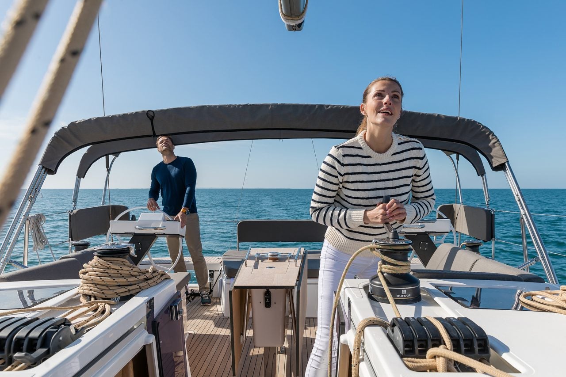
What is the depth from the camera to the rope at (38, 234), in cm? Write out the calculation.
Opposite edges: (35, 213), (40, 250)
Physical size across the view ≈ 30.7 cm
Apparent size = sqrt((40 - 35)^2 + (250 - 213)^2) = 37 px
Focal length ≈ 350 px
Depth = focal length * physical size / apparent size = 350 * 30.7 / 37 = 290.4 cm
